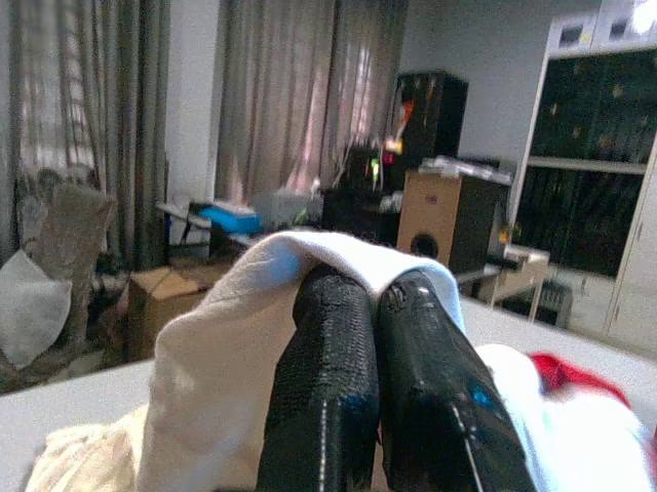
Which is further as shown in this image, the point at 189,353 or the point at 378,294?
the point at 189,353

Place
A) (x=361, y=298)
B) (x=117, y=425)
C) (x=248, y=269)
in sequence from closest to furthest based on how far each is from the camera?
(x=361, y=298), (x=248, y=269), (x=117, y=425)

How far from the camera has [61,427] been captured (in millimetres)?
486

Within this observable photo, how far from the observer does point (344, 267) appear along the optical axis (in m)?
0.086

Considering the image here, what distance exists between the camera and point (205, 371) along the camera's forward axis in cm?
11.9

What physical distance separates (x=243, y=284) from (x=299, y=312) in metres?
0.029

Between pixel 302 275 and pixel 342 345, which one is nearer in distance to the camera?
pixel 342 345

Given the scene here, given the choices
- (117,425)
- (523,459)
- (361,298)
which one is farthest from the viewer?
(117,425)

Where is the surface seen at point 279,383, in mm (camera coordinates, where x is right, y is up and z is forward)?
(-8, -22, 66)

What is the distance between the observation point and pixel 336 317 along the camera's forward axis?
0.071 metres

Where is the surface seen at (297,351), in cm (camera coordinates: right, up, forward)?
(-0.6, -1.7, 6.9)

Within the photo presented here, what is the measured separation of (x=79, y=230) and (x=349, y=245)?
4.340 feet

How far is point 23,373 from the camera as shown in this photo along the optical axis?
1007mm

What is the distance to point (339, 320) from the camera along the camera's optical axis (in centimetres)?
7.1

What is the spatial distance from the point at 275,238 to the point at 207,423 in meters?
0.064

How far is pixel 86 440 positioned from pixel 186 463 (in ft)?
1.359

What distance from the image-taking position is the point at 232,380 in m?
0.117

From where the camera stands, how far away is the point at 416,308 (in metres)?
0.074

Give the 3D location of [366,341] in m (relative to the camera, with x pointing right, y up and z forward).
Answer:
(0.006, -0.016, 0.068)

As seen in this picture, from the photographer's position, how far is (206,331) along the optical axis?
114 mm

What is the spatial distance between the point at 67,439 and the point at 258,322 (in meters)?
0.485

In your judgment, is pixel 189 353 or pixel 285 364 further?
pixel 189 353

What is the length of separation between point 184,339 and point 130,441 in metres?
0.385
